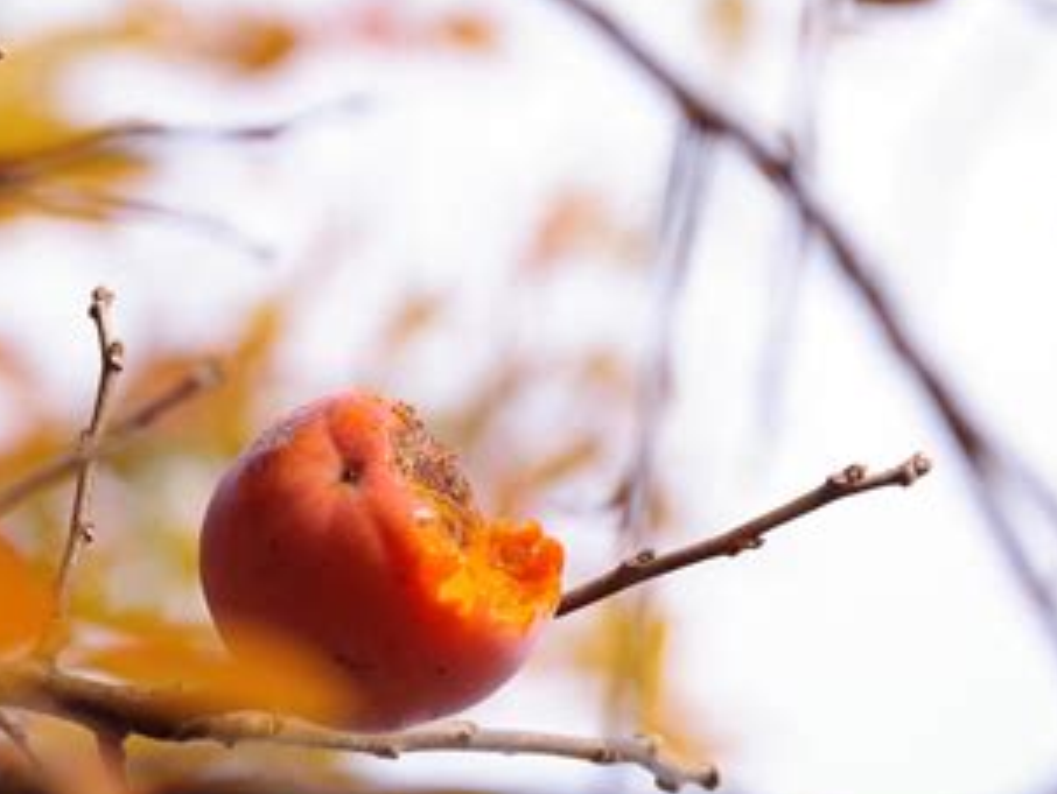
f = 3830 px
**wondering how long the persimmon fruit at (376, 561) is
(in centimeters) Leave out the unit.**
7.0

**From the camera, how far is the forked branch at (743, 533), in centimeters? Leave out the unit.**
74.5

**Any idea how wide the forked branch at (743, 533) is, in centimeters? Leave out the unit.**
0.5

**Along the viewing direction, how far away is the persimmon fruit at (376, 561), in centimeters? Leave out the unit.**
76.5

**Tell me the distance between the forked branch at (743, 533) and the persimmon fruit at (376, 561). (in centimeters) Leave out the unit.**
7.5

